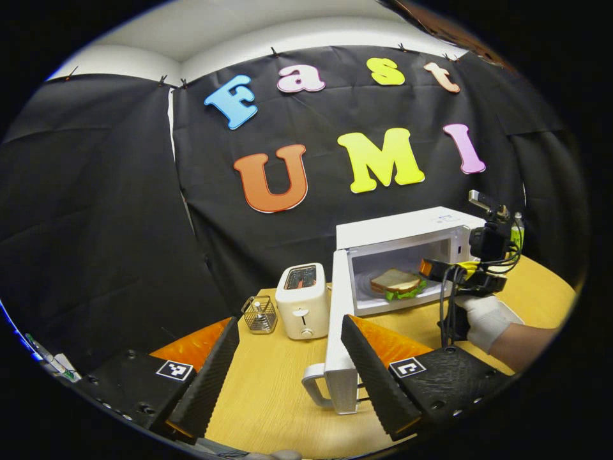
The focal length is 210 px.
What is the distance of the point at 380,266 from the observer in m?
0.621

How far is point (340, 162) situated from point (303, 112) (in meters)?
0.299

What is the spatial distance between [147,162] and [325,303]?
82.5 centimetres

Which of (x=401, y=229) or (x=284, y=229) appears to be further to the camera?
(x=284, y=229)

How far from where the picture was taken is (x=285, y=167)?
0.768 meters

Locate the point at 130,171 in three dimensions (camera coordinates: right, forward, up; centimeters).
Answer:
(-63.1, 50.3, 24.6)

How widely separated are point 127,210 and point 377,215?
0.949 m

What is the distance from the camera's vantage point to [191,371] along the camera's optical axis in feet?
0.194

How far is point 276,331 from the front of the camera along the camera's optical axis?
0.491m

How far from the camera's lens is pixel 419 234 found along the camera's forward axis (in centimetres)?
40.5

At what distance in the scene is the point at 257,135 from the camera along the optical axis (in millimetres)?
748

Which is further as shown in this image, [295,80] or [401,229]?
[295,80]

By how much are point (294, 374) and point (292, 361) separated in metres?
0.043

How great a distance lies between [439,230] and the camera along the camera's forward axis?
0.402m

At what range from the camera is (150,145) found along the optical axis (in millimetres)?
572

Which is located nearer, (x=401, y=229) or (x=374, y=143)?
(x=401, y=229)

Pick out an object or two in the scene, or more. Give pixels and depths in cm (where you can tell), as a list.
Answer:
- white microwave (398, 236): 42.2 cm
- white toaster (302, 309): 41.2 cm
- small wire basket (260, 314)

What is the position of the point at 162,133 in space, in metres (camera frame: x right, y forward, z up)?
(-0.608, 0.620, 0.476)
